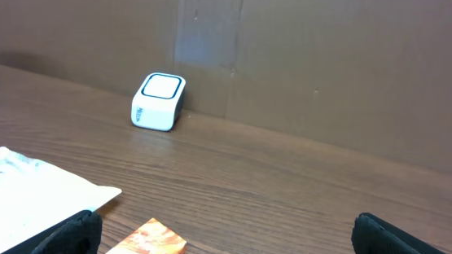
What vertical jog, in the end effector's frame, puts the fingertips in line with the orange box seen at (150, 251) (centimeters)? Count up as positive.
-14.7
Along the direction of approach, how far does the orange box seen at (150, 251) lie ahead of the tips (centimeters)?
11.2
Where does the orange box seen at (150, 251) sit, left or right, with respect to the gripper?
left
